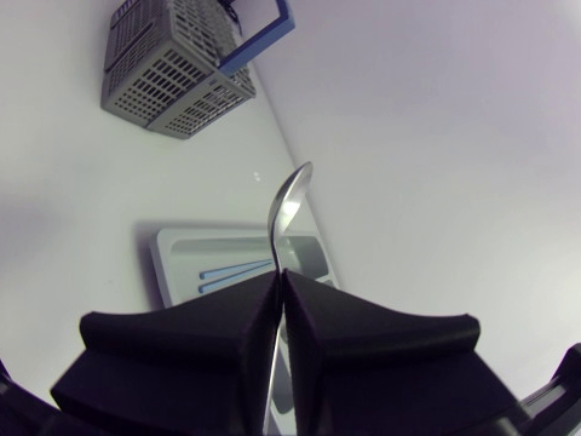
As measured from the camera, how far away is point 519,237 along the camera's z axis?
53.8 cm

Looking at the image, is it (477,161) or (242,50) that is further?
(477,161)

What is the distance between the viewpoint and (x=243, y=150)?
51.8 centimetres

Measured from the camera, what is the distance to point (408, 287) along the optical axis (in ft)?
2.172

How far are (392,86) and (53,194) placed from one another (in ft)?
2.584

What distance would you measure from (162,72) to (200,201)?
170mm

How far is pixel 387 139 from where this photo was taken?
687mm

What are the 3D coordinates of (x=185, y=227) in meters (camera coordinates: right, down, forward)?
(-0.118, 0.011, 0.296)

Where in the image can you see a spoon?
(288, 199)

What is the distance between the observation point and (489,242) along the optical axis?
1.891 feet

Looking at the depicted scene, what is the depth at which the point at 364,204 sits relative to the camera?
713 mm

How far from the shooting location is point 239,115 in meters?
0.559

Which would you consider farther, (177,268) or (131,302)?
(177,268)

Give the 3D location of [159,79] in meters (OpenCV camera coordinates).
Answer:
(-0.128, -0.134, 0.221)

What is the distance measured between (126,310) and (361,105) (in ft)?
2.418

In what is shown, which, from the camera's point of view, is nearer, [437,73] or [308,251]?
[308,251]

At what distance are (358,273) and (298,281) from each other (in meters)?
0.669

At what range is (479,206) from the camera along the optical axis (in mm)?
588
